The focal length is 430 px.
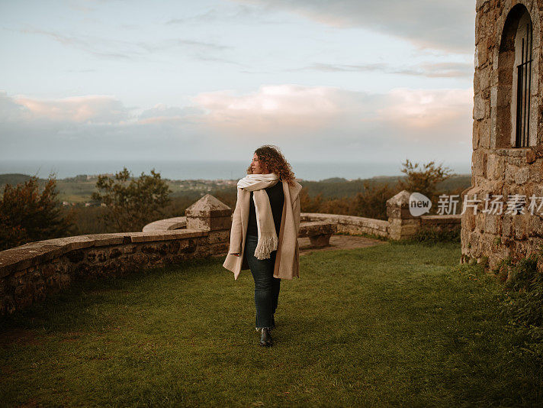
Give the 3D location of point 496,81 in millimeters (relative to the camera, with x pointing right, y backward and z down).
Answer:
(3111, -5919, -1695)

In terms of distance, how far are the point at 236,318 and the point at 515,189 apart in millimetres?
3765

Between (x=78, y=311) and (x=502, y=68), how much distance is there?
627 cm

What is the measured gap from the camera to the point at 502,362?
345 centimetres

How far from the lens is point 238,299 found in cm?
556

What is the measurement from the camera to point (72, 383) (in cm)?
326

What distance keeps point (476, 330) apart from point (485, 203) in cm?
255

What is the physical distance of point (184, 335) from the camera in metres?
4.32

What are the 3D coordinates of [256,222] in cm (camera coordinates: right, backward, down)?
(-14, -417, 18)

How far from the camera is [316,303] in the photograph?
5.36m

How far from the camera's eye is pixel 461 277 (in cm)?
599

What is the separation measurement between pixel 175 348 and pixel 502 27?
224 inches

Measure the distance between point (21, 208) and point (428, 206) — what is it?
10202 millimetres

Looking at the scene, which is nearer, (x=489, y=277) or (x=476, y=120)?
(x=489, y=277)

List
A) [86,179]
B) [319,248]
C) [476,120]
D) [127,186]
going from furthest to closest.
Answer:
[86,179] → [127,186] → [319,248] → [476,120]

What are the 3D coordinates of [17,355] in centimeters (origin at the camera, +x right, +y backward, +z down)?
(-222, -375, 132)

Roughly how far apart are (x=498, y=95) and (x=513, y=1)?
3.86ft

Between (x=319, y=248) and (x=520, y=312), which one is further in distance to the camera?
(x=319, y=248)

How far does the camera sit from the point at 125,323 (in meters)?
4.63

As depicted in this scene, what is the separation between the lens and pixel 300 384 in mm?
3257

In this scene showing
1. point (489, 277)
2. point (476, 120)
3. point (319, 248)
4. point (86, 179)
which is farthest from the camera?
point (86, 179)

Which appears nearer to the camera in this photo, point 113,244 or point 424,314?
point 424,314

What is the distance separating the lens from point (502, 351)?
3639 millimetres
